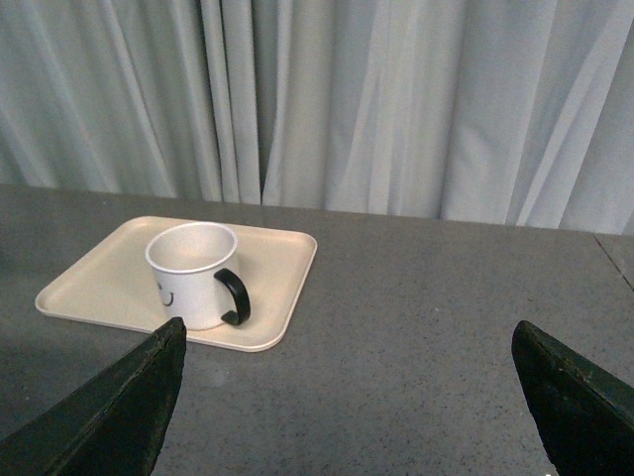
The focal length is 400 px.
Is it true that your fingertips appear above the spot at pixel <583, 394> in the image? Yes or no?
yes
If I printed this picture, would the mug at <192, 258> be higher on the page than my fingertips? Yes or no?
yes
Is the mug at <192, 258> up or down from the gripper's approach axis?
down
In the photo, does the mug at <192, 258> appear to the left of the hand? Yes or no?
yes
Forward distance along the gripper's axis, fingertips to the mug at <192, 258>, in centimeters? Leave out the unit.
31.5
